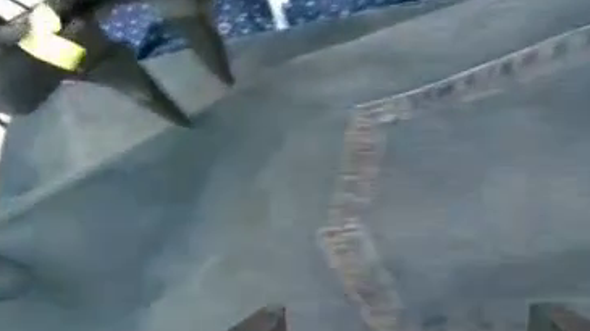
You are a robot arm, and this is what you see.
Operator: To bring the jeans seen at <587, 141> into line with the stationary gripper, toward which side of the picture should it be moved?
Options: right | left
Robot: left
Operator: The back pocket seen at <522, 196> won't move. To reach it, does the jeans seen at <587, 141> go up or down in the image?
Options: down | up
Robot: down
Operator: Would a 10 centimetres advance of the gripper leave its fingertips short of the spot where they're even with the jeans seen at <587, 141>?
Options: Yes | No
Robot: Yes
Operator: fingertips to the left of the back pocket seen at <522, 196>?
Options: Yes | No
Robot: Yes
